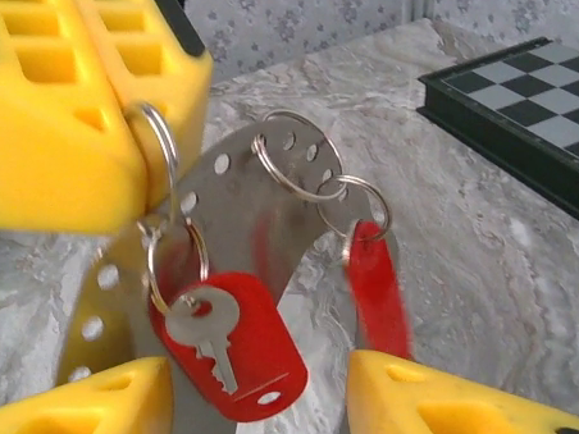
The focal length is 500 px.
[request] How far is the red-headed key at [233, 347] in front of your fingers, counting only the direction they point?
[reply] About 0.7 centimeters, forward only.
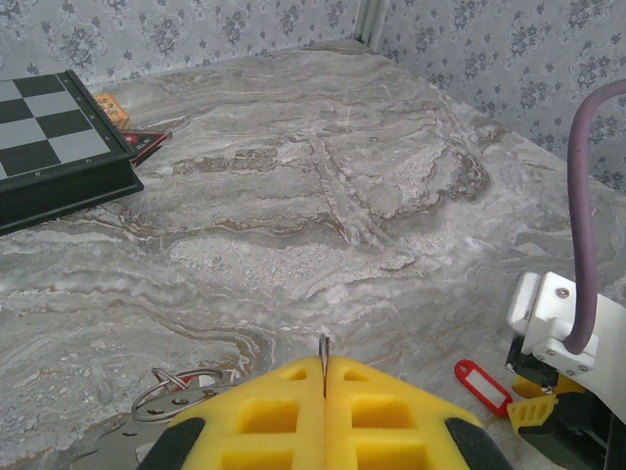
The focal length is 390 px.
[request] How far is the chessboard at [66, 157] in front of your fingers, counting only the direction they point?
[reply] About 26.1 centimeters, forward only.
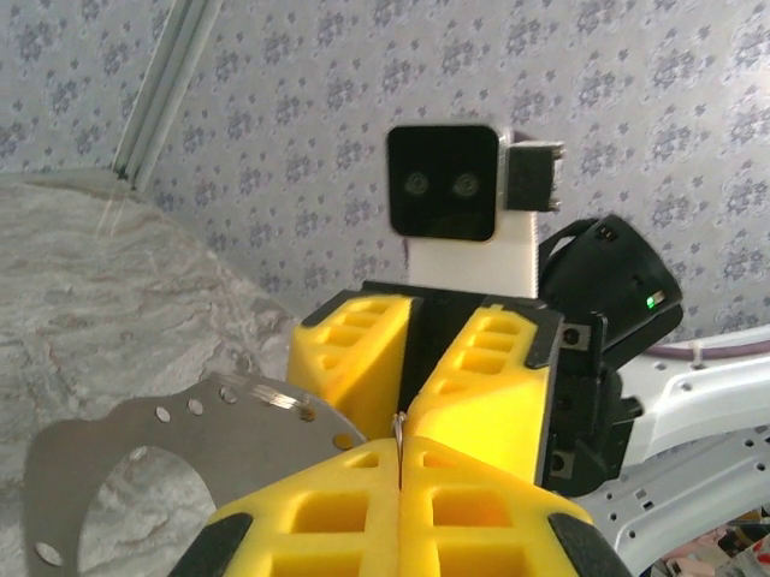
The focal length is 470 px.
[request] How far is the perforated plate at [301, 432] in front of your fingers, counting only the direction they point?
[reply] About 1.4 centimeters, forward only.
